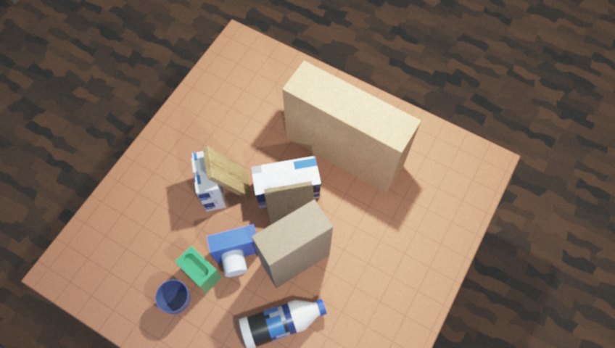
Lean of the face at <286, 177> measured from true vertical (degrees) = 90
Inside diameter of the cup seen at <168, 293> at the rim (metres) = 0.058
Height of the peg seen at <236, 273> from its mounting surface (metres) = 0.039
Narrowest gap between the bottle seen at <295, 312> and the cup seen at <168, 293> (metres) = 0.101
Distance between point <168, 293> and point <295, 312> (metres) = 0.258
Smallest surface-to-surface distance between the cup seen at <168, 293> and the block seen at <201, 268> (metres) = 0.016
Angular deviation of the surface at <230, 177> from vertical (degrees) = 23
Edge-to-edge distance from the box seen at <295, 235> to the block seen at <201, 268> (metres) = 0.082
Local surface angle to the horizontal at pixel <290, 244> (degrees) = 0
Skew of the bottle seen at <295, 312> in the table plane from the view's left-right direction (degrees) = 19
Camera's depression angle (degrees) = 66
